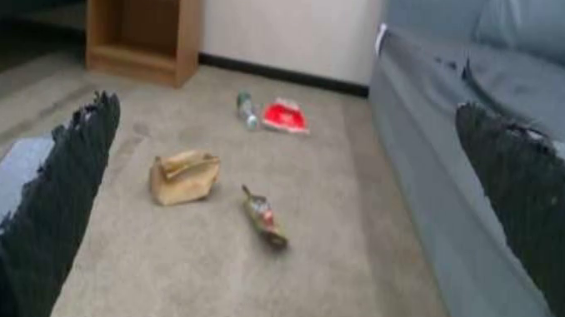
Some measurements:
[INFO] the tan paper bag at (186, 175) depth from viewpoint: 0.97 meters.
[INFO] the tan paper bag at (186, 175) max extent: 0.17 meters.
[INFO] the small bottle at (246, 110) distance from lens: 1.42 meters.
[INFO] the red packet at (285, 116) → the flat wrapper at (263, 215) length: 0.54 meters.
